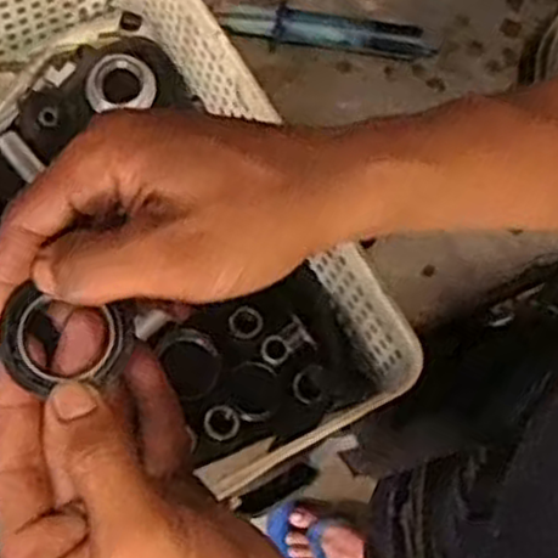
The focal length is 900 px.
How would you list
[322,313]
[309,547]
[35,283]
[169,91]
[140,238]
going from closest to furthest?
[140,238], [35,283], [322,313], [169,91], [309,547]

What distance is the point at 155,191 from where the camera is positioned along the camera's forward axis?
11.87 inches

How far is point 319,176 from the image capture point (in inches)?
12.11

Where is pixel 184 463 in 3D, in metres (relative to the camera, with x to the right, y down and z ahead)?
(-0.036, 0.070, 0.340)

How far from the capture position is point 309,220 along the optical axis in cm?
31.1

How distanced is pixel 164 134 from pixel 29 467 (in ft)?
0.421

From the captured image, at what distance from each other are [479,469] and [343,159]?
21.7 cm

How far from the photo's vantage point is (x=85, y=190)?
308 mm

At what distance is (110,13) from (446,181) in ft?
1.128

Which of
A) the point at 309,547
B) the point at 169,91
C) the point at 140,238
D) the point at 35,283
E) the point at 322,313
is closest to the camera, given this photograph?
the point at 140,238

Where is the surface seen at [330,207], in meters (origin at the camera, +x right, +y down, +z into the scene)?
(0.017, -0.025, 0.313)

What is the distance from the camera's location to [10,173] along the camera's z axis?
547 millimetres

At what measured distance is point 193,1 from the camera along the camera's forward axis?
0.529 meters

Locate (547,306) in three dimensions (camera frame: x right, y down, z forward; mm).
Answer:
(171, 18, 592)

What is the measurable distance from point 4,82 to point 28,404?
1.061 feet

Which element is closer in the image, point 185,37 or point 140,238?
point 140,238

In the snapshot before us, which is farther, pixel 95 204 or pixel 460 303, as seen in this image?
pixel 460 303

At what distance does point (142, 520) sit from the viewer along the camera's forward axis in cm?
28.8

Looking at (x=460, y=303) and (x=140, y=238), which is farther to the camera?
(x=460, y=303)

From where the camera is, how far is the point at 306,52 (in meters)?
0.610

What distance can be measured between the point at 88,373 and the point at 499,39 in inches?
16.26

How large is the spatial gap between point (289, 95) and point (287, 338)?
175 mm

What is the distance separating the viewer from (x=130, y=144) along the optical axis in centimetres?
30.1
